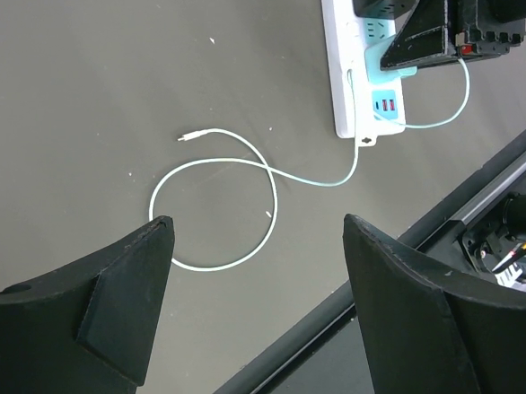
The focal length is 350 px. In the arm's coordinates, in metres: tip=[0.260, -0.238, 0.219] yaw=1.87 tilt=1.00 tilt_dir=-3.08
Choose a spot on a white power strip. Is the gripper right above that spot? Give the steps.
White power strip: at (349, 32)
Spot straight below the gripper: (186, 215)
Error right in the picture: about 0.167 m
Error up in the picture: about 0.196 m
Picture right, in the arm's axes = (cos(yaw), sin(yaw)) = (cos(1.87), sin(1.87)) = (-0.295, 0.956)
Picture up, in the arm's axes = (-sin(yaw), cos(yaw)) = (-0.956, -0.295)
Move = error right * picture right + error up * picture up = 0.167 * (-0.295, 0.956) + 0.196 * (-0.956, -0.295) = (-0.237, 0.102) m
Goal = tip + move = (0.260, -0.238) + (-0.237, 0.102) = (0.023, -0.136) m
Length of the move = sqrt((-0.237)^2 + 0.102^2) = 0.258 m
Lined up (within 0.02 m)? 0.258 >= 0.02, so no
